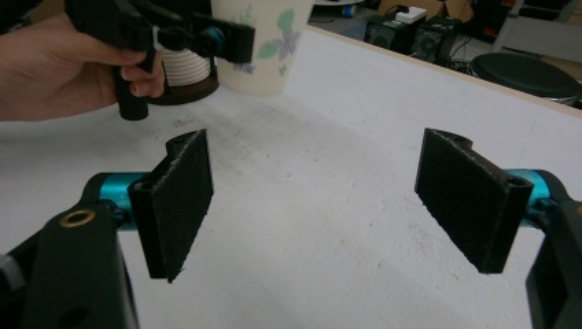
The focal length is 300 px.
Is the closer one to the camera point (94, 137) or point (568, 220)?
point (568, 220)

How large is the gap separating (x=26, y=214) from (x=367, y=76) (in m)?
0.391

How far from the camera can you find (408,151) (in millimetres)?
291

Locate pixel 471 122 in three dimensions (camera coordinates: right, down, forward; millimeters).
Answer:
(203, -46, 332)

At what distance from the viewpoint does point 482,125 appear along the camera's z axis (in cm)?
33.0

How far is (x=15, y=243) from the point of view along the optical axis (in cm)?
20.3

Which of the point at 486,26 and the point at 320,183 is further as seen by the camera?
the point at 486,26

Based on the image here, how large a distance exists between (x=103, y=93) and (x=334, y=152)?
21.0 cm

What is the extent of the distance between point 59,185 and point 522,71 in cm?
123.2

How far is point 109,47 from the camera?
0.197m

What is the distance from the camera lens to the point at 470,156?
0.083 m

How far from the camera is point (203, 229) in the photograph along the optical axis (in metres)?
0.216

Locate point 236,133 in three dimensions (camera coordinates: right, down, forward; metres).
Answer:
(-0.055, -0.031, 0.303)

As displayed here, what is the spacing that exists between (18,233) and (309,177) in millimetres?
217

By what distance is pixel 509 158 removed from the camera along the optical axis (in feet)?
0.946

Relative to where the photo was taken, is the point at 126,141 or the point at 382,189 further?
the point at 126,141

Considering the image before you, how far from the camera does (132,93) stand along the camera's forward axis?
0.821 ft

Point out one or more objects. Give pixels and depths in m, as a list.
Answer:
- tabletop [330, 156]: 0.280 m
